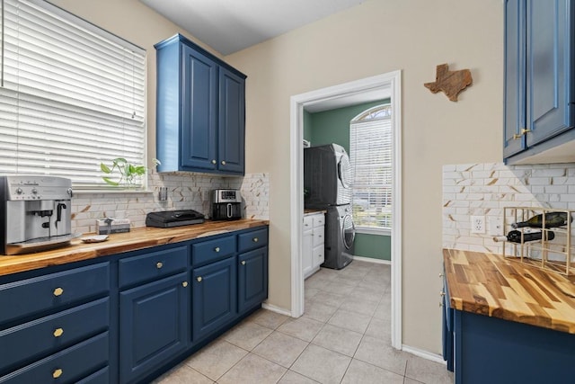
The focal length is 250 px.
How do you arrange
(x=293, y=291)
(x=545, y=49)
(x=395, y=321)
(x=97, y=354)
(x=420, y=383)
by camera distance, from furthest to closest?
(x=293, y=291)
(x=395, y=321)
(x=420, y=383)
(x=97, y=354)
(x=545, y=49)

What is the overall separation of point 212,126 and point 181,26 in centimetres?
102

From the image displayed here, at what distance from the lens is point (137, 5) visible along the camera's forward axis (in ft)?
6.70

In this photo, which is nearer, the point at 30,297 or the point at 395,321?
the point at 30,297

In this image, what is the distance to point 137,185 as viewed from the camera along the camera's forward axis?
2053mm

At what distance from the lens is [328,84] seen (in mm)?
2217

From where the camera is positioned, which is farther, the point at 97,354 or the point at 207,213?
the point at 207,213

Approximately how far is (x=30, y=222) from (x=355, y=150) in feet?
13.5

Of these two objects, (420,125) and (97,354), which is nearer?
(97,354)

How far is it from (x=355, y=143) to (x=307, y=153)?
3.15 feet

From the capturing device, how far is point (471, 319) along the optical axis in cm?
89

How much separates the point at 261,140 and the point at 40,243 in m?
1.85

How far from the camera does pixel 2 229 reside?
114 centimetres

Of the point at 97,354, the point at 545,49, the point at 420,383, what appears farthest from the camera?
the point at 420,383

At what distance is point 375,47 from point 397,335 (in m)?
2.26

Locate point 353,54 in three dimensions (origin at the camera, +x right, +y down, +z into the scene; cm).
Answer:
(56, -116, 210)

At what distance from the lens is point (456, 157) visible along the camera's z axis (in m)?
1.69

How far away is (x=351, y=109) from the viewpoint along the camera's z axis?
442 cm

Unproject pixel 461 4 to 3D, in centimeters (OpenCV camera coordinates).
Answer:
(116, -126, 167)

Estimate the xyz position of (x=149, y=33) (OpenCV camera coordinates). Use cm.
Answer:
(-118, -135, 213)

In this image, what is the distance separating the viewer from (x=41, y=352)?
3.52ft

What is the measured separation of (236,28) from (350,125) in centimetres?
265

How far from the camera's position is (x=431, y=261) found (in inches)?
70.4
